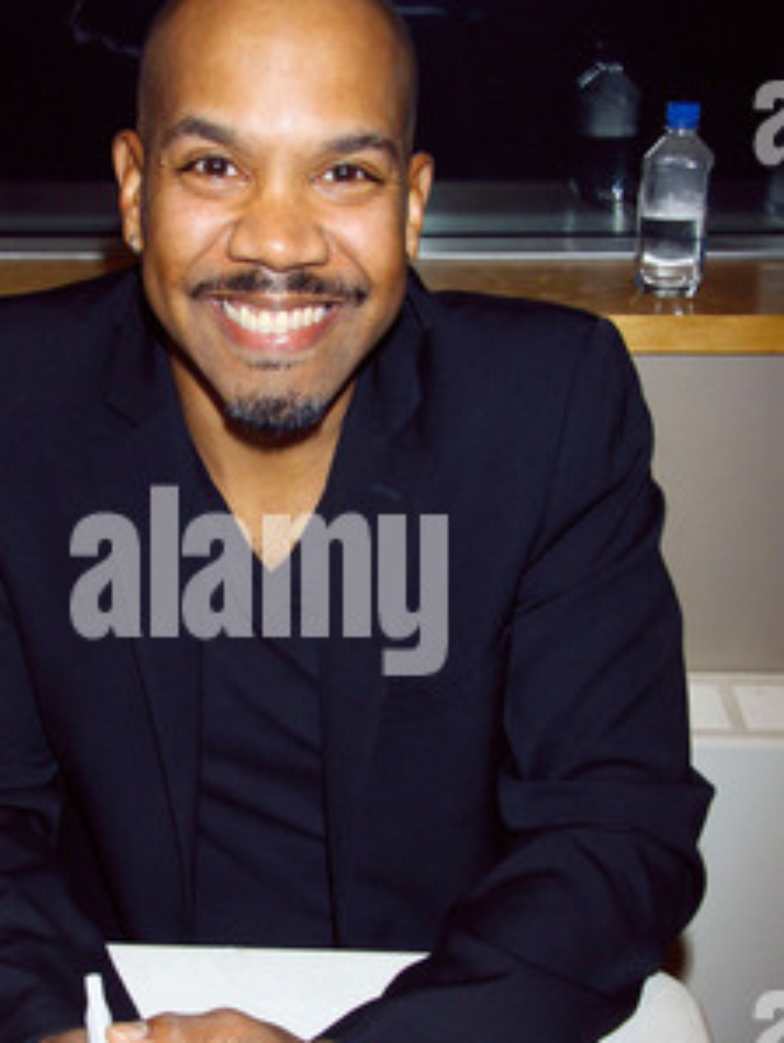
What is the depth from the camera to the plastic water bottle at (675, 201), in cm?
231.6
